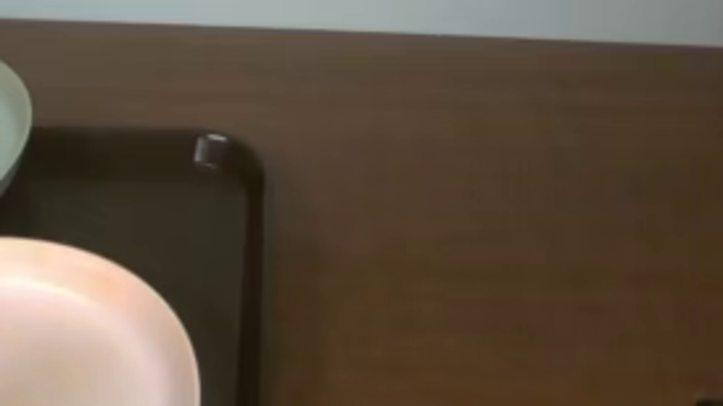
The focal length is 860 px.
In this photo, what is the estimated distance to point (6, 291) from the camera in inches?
13.51

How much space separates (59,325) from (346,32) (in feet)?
1.126

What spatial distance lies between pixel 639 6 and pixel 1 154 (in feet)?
1.429

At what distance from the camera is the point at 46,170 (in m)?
0.434

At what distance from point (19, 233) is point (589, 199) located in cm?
28.3

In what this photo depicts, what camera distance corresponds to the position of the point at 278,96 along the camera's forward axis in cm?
52.4

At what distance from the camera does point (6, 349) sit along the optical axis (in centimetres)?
32.6

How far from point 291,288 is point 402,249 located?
5.9 cm

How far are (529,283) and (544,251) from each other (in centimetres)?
2.6

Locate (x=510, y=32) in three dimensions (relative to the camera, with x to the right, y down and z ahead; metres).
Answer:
(0.105, -0.122, 0.616)

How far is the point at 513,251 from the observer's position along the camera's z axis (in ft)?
1.344

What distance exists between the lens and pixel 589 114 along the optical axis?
0.528m

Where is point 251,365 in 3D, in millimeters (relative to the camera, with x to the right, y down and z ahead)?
(-43, 62, 333)

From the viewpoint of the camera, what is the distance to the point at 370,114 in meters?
0.511

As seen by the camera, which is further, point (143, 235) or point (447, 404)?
point (143, 235)

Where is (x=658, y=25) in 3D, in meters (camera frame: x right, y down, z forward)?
(0.206, -0.126, 0.616)

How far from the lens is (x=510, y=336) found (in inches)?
14.33

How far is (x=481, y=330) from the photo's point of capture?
0.364m

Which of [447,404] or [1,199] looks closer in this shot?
[447,404]

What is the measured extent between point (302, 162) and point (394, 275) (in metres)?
0.102
